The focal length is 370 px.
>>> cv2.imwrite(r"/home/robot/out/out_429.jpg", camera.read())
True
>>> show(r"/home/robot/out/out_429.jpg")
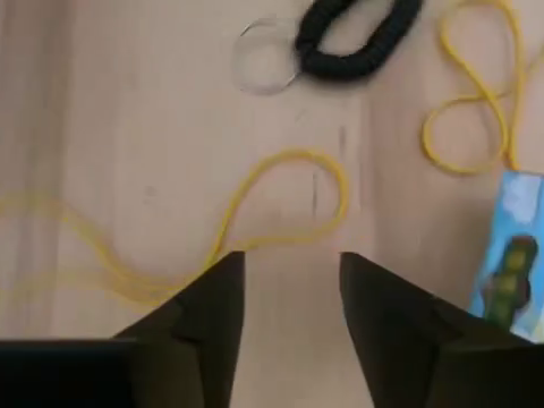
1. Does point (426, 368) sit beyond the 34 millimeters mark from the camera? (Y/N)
Y.
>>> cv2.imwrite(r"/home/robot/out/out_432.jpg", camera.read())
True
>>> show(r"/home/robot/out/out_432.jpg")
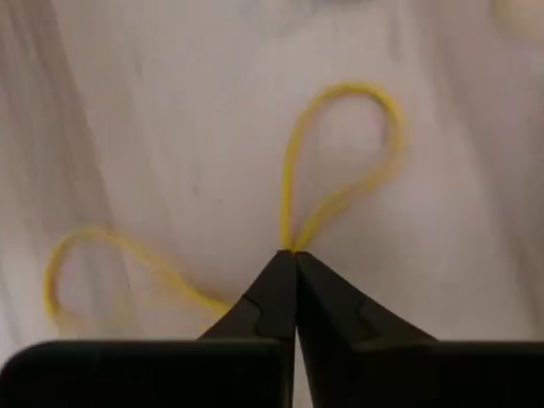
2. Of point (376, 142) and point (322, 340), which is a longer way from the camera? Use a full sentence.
Given point (376, 142) and point (322, 340), the farther one from the lens is point (376, 142).
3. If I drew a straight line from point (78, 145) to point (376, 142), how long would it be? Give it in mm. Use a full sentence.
The distance separating point (78, 145) and point (376, 142) is roughly 96 millimeters.
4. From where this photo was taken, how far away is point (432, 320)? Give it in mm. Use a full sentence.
Judging by eye, point (432, 320) is 106 millimeters from the camera.
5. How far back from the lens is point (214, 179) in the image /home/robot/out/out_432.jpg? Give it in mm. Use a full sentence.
The range from the camera to point (214, 179) in the image /home/robot/out/out_432.jpg is 114 millimeters.
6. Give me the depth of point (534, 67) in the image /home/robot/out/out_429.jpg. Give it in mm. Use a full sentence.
Point (534, 67) in the image /home/robot/out/out_429.jpg sits 135 millimeters from the camera.
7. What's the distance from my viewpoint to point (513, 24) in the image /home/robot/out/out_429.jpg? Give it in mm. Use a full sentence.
Judging by eye, point (513, 24) in the image /home/robot/out/out_429.jpg is 137 millimeters from the camera.
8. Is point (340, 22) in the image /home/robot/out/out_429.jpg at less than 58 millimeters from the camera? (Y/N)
N.
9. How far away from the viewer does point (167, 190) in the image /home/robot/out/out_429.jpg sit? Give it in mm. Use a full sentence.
Point (167, 190) in the image /home/robot/out/out_429.jpg sits 131 millimeters from the camera.
